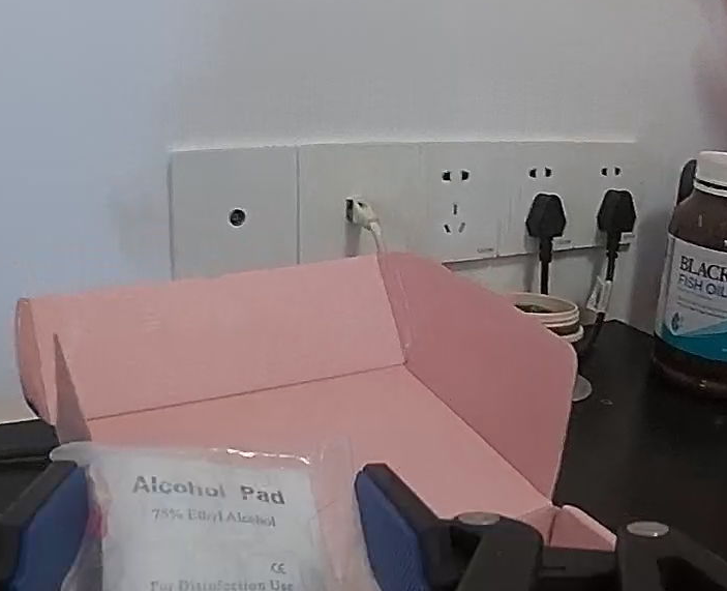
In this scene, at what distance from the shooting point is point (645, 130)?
65.9 centimetres

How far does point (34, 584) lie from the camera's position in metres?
0.10

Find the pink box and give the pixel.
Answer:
[302, 368]

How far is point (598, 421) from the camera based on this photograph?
0.48 meters

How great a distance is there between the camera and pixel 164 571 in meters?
0.12

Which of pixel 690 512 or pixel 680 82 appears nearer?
pixel 690 512

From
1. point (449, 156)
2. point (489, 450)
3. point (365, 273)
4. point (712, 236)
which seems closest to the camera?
point (489, 450)

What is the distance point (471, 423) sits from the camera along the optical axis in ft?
1.06

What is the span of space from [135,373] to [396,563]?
21.7cm

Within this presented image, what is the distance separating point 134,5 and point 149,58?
34 millimetres

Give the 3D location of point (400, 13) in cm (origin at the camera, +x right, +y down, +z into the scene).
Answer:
(3.1, -19.5, 51.6)

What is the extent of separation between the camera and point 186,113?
46.1cm

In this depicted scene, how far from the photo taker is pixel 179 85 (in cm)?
45.5

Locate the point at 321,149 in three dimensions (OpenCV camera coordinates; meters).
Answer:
(-0.027, -0.096, 0.507)

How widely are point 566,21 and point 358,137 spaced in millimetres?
216

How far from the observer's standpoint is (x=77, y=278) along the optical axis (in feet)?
1.49

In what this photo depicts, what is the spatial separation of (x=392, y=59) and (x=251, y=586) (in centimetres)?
45.1

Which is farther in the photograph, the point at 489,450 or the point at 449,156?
the point at 449,156
